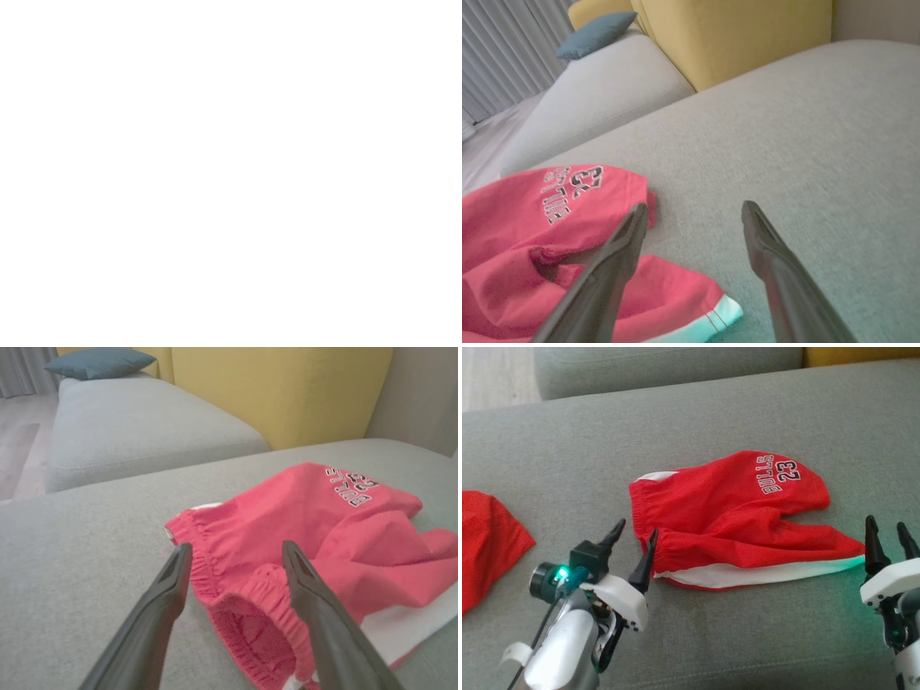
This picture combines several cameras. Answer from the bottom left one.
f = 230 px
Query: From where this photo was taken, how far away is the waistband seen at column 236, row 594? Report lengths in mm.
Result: ~118 mm
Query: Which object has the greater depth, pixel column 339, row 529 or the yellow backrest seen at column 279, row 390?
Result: the yellow backrest seen at column 279, row 390
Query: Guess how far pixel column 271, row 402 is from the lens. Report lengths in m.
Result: ~0.673 m
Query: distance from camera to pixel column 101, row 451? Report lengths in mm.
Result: ~511 mm
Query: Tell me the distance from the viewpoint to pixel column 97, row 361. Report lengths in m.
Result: ~1.290 m
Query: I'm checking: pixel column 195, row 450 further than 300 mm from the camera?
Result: yes
